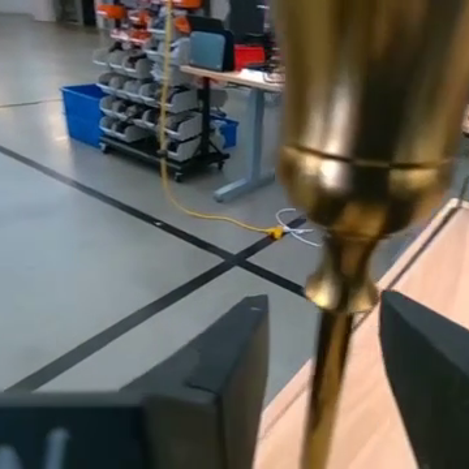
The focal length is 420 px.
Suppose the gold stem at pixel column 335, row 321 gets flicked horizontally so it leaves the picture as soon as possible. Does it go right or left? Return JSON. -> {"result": "right"}
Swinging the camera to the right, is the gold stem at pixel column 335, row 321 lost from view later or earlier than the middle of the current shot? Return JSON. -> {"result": "later"}
